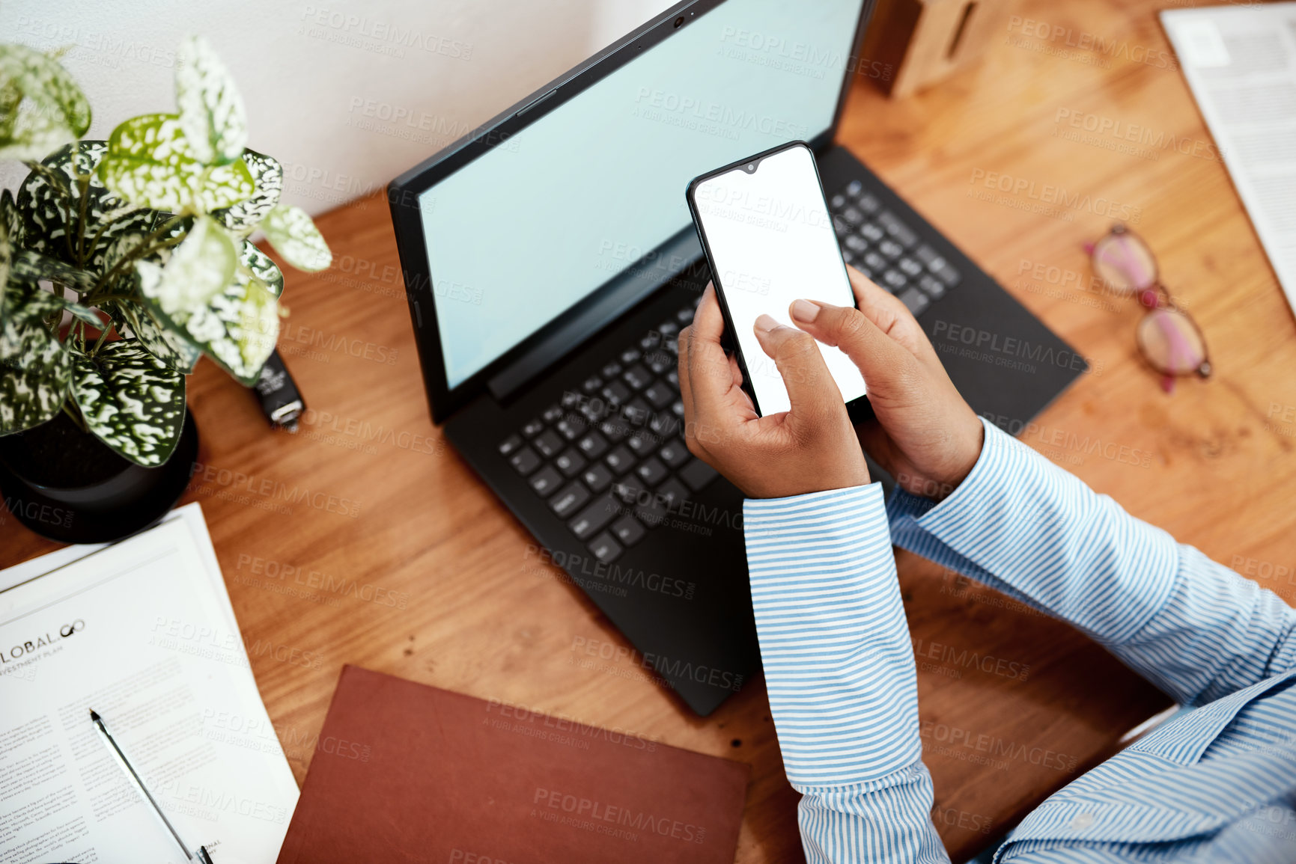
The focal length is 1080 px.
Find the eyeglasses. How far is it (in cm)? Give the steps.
Pixel: (1163, 313)
Edge pixels: (1107, 232), (1203, 377)
Size in the image = √((1203 − 1107)² + (377 − 232)²) = 174 px
Physical size ≈ 12.8 cm
Depth = focal length × physical size / size in the image = 1080 × 12.8 / 174 = 79.4 cm
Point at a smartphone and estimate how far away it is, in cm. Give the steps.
Pixel: (771, 258)
Edge pixels: (756, 154), (790, 405)
Size in the image = √((790 − 756)² + (405 − 154)²) = 253 px
Physical size ≈ 15.1 cm
Depth = focal length × physical size / size in the image = 1080 × 15.1 / 253 = 64.5 cm
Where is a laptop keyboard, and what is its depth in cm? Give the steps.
Pixel: (642, 405)
Edge pixels: (544, 499), (914, 231)
Size in the image = √((914 − 544)² + (499 − 231)²) = 457 px
Physical size ≈ 29.3 cm
Depth = focal length × physical size / size in the image = 1080 × 29.3 / 457 = 69.2 cm
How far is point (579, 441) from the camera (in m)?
0.691
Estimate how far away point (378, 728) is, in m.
0.633
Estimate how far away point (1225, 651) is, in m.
0.652
